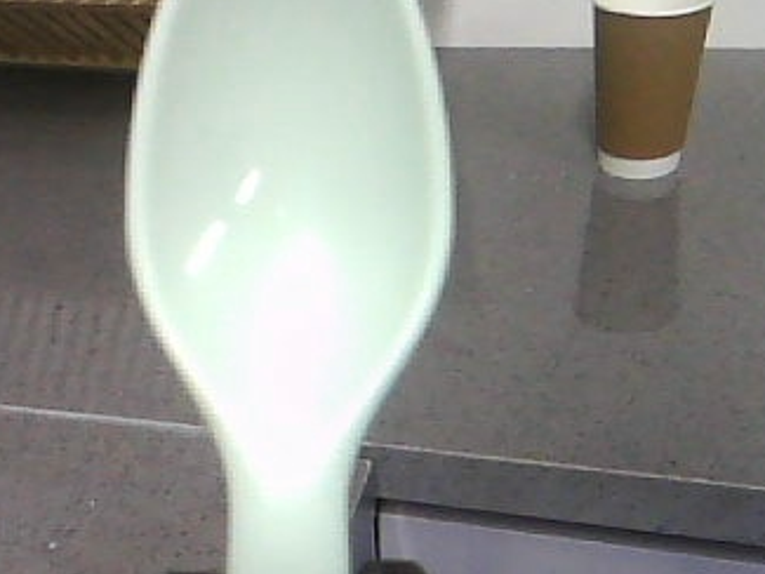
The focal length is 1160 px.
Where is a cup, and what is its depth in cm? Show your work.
Pixel: (653, 15)
Endpoints: (596, 75), (697, 75)
Size in pixels = 697 - 596 = 101 px
True size ~ 6.8 cm
Distance = focal length * true size / size in pixels = 1160 * 6.8 / 101 = 78.1 cm
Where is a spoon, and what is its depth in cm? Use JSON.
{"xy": [288, 144], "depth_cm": 17.9}
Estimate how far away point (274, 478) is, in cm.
11.6
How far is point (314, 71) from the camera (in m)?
0.178
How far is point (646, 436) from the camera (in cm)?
63.3
